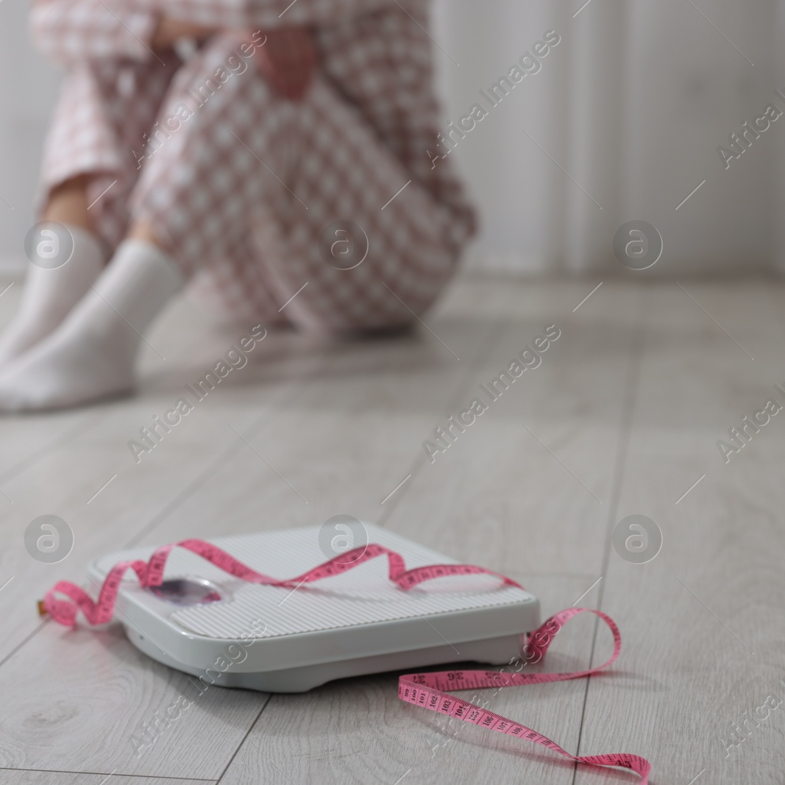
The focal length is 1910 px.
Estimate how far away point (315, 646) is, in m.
1.33
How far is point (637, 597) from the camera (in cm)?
147.2
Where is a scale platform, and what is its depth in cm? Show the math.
Location: (314, 616)
Endpoints: (117, 608), (537, 619)
Size in the image = √((537 − 117)² + (619 − 608)²) = 420 px
Physical size ≈ 30.0 cm
Depth = focal length × physical size ÷ size in the image = 1910 × 30.0 ÷ 420 = 136.4 cm
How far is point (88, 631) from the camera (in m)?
1.44
